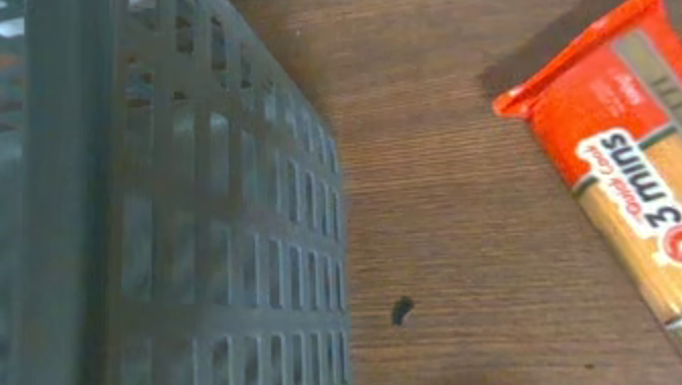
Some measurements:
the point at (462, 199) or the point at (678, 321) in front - the point at (678, 321)
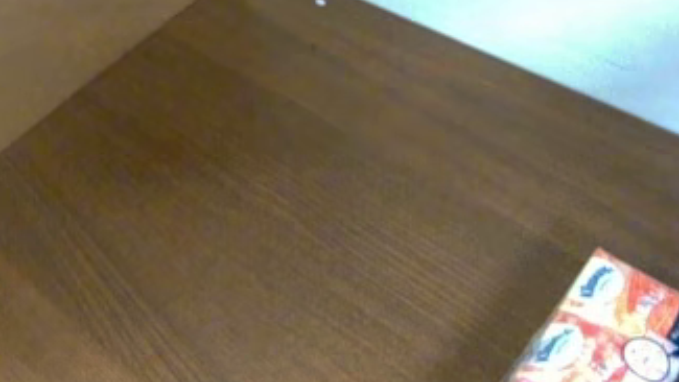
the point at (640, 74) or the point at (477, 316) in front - the point at (477, 316)
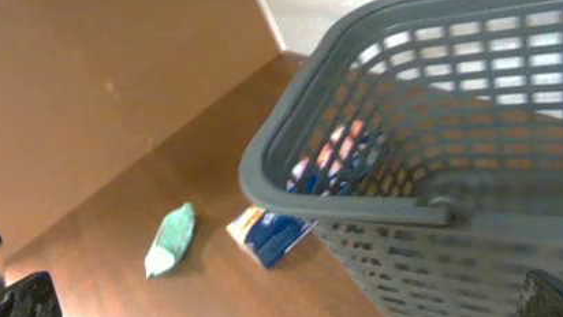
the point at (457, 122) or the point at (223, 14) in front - the point at (457, 122)
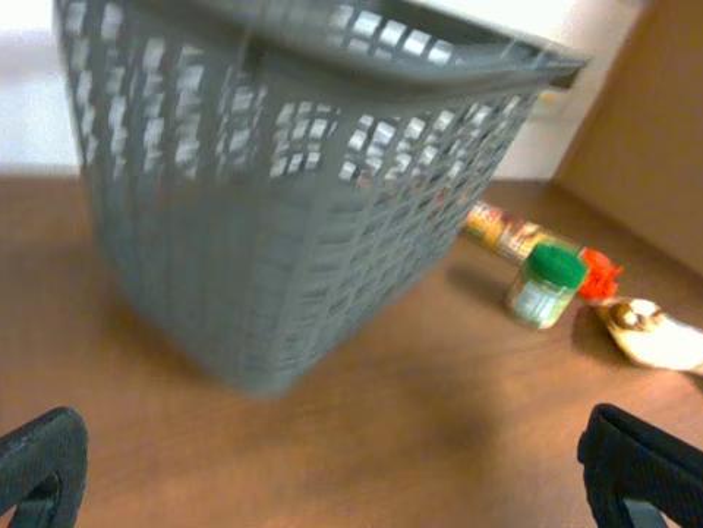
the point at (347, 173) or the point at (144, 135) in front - the point at (347, 173)
